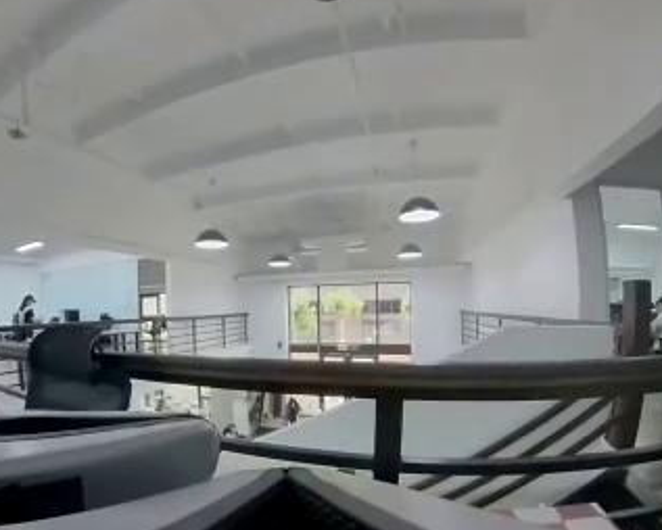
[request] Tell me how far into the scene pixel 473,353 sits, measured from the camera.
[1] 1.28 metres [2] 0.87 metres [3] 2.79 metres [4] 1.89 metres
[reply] 4
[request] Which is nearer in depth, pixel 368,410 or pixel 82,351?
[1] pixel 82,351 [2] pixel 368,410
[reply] 1
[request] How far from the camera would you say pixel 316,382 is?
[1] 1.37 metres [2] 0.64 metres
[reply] 2
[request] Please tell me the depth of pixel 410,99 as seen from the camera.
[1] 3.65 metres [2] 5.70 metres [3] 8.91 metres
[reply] 1
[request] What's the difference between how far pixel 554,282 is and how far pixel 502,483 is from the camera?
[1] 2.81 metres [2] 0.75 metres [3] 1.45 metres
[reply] 3
